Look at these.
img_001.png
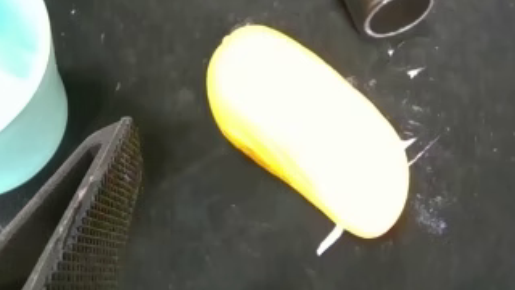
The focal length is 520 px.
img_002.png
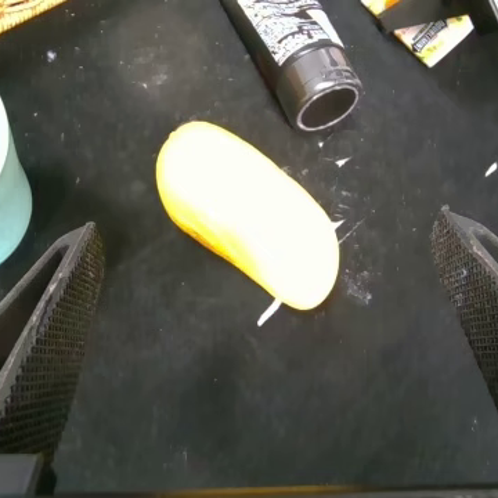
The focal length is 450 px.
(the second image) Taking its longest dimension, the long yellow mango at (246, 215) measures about 4.5 inches.
